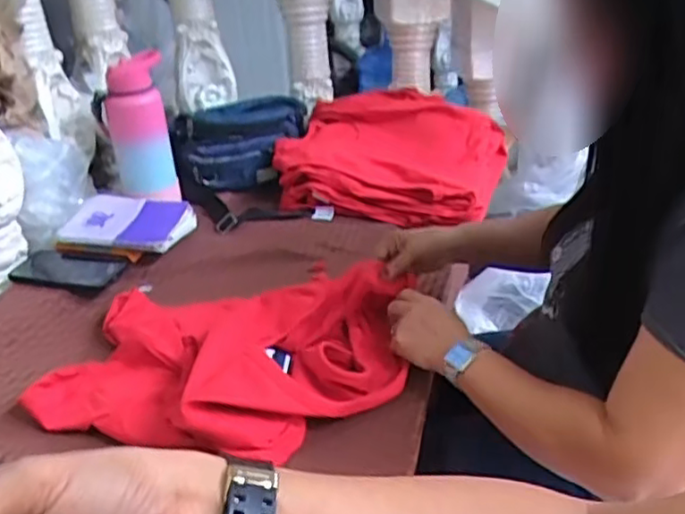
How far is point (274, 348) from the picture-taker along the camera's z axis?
77.6 cm

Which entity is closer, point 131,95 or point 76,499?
point 76,499

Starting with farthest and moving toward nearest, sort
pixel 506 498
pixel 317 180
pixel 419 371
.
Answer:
pixel 317 180 → pixel 419 371 → pixel 506 498

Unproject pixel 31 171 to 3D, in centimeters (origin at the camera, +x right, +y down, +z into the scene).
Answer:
(-47.2, -13.0, 101.7)

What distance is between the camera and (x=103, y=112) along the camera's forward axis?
108.0 cm

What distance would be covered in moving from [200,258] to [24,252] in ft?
0.873

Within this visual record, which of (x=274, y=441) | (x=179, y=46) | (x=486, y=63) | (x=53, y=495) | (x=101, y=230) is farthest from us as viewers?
(x=486, y=63)

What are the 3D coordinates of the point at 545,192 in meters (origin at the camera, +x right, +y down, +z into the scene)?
(0.389, -0.124, 1.284)

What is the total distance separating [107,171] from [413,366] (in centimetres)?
81.9

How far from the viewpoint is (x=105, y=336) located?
0.845 meters

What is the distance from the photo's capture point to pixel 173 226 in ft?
3.335

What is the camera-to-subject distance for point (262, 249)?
1.052 meters

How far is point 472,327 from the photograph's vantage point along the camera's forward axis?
116.7cm

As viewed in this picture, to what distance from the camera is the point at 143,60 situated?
105.2 centimetres

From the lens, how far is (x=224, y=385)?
64.2 cm

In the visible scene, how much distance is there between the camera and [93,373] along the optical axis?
2.552 ft

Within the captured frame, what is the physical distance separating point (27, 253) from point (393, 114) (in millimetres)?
735

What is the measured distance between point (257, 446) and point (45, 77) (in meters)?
0.753

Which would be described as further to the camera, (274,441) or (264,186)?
(264,186)

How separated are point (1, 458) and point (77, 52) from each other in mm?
808

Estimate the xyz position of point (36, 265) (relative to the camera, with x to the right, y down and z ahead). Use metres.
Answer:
(-0.497, 0.014, 1.086)

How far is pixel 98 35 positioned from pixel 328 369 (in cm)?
82.3

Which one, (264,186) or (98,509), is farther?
(264,186)
